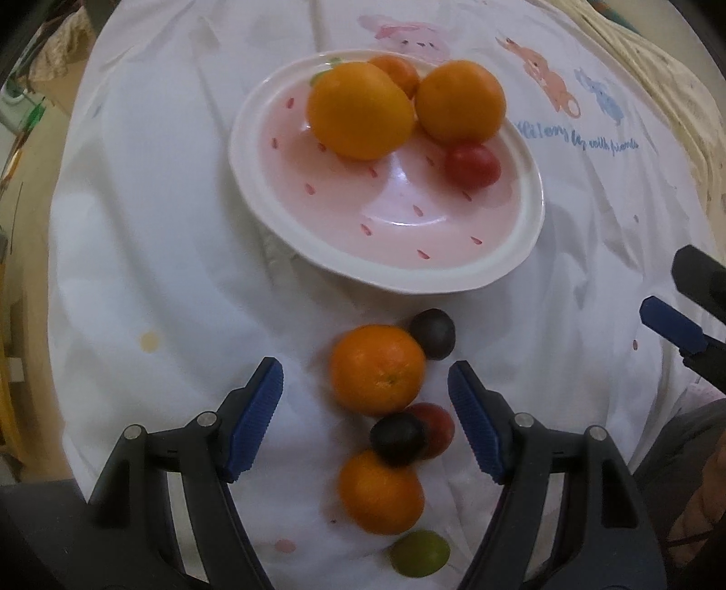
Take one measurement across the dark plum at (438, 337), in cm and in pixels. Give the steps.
Actual size: about 2.6 cm
Edges: (420, 312), (450, 354)
Apparent size = sqrt((450 - 420)^2 + (354 - 312)^2) = 52 px
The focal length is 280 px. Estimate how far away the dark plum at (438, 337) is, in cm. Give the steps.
Depth = focal length * actual size / apparent size = 280 * 2.6 / 52 = 14.0 cm
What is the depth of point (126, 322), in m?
0.102
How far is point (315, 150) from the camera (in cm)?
15.3
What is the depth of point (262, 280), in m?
0.130
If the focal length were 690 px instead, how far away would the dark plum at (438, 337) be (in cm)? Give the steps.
Depth = focal length * actual size / apparent size = 690 * 2.6 / 52 = 34.5 cm
